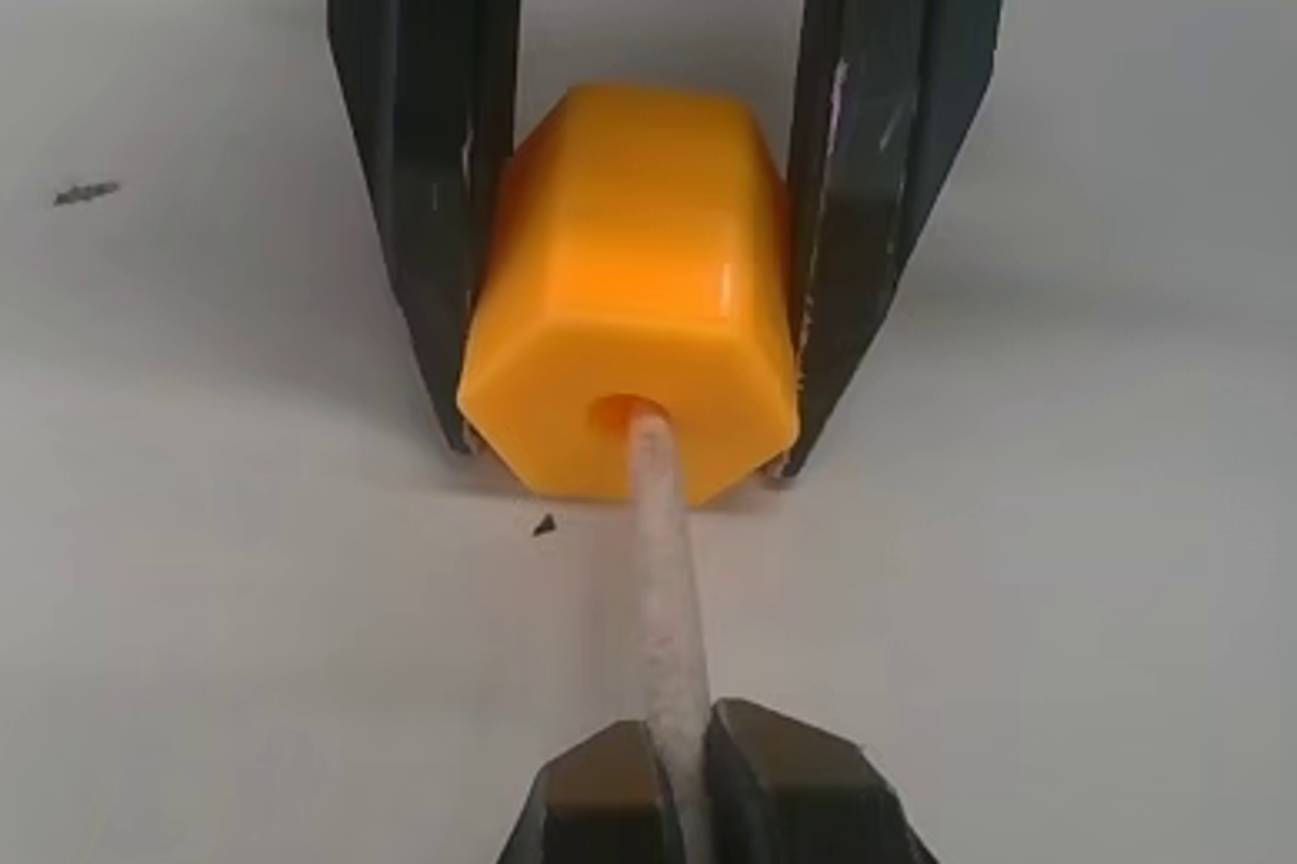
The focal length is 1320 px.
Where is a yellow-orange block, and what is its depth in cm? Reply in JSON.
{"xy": [638, 261], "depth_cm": 11.2}
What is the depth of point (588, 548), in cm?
12.8
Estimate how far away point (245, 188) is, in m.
0.150
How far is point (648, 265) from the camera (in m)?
0.112
